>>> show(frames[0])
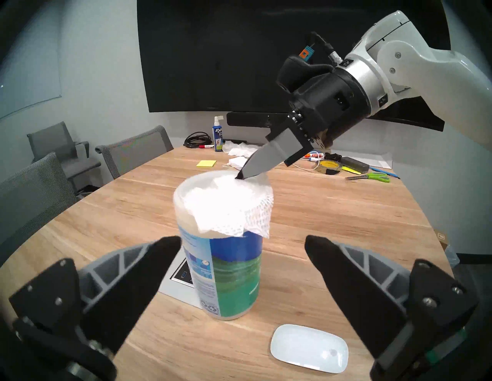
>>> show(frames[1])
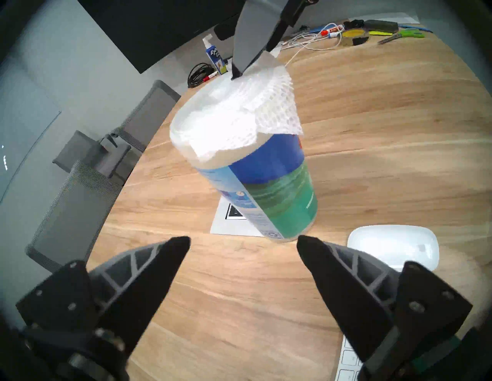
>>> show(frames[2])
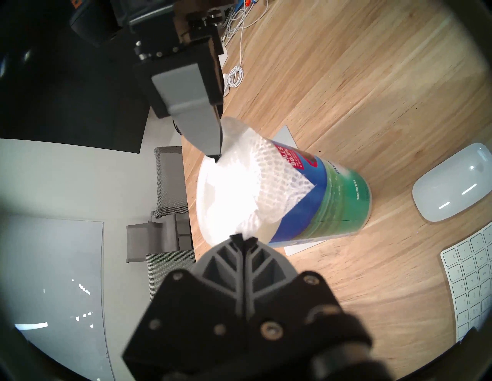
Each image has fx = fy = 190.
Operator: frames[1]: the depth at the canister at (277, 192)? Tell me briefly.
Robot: Around 18.1 cm.
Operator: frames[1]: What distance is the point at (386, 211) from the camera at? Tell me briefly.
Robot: I'd say 23.7 cm.
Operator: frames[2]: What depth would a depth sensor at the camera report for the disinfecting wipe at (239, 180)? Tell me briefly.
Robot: Looks like 13.4 cm.
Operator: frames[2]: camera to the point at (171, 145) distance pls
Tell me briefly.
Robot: The depth is 134.2 cm.
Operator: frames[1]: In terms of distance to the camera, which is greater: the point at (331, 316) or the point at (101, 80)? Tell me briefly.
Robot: The farther one is the point at (101, 80).
